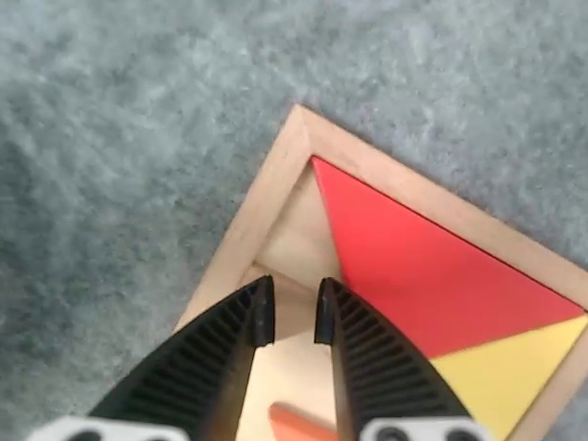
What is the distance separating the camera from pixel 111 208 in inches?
4.95

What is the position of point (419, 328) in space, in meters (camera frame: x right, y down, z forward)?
(0.038, 0.033, 0.133)

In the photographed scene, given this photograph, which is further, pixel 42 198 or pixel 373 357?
pixel 42 198

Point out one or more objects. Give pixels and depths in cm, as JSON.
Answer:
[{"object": "square wooden tray", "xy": [270, 195], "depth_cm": 12.6}, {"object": "large red triangle", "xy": [413, 263], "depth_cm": 12.9}]

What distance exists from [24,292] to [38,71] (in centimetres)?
6.4

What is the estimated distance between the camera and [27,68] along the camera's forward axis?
0.385 ft

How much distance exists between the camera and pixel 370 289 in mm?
131

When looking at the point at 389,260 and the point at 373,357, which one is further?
the point at 389,260

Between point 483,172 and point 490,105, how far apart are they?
1.9 cm

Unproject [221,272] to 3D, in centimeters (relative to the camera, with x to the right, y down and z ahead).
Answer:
(-2.2, 1.6, 13.0)

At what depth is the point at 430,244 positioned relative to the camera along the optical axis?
0.127 meters

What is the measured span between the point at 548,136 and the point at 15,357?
17.2 centimetres

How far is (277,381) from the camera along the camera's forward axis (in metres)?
0.138

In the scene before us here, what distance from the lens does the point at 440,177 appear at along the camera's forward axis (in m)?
0.129

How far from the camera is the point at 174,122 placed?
0.122 metres

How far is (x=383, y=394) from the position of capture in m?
0.083

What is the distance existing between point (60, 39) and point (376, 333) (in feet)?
0.367
